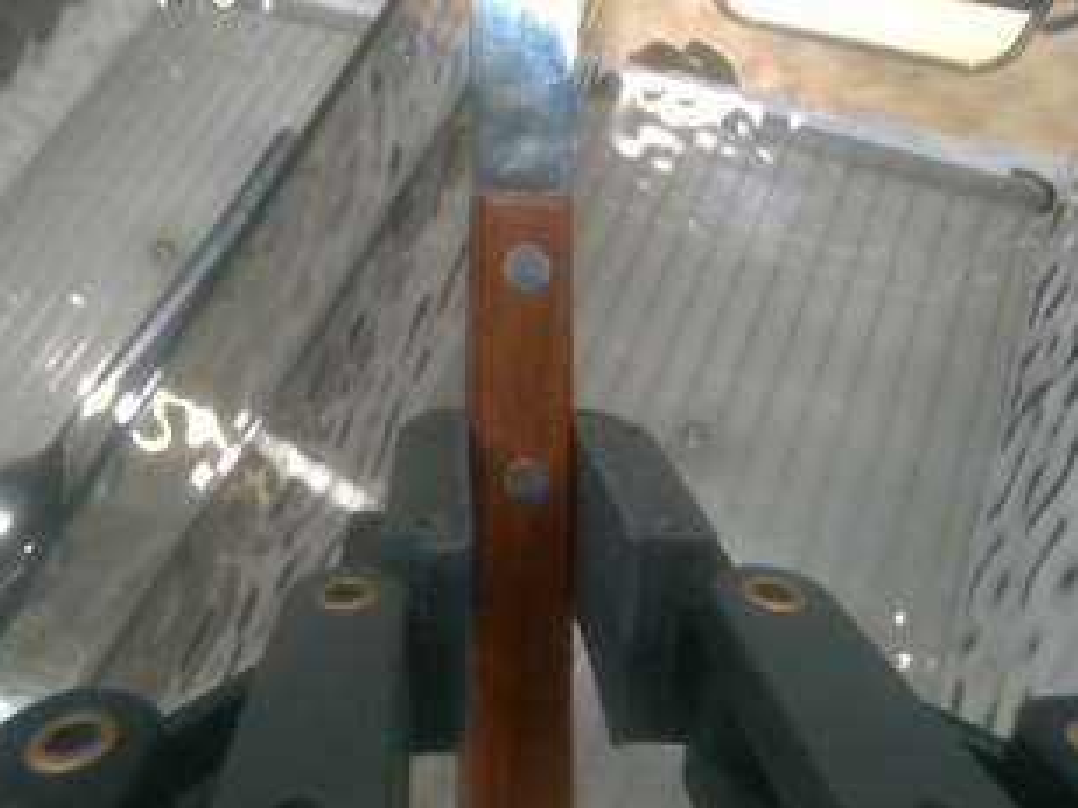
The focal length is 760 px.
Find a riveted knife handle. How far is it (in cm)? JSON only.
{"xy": [519, 351], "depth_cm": 8.7}
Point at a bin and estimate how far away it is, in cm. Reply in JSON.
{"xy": [831, 351], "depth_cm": 22.1}
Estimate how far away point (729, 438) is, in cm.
21.2
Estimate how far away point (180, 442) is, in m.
0.160
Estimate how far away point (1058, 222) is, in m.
0.226
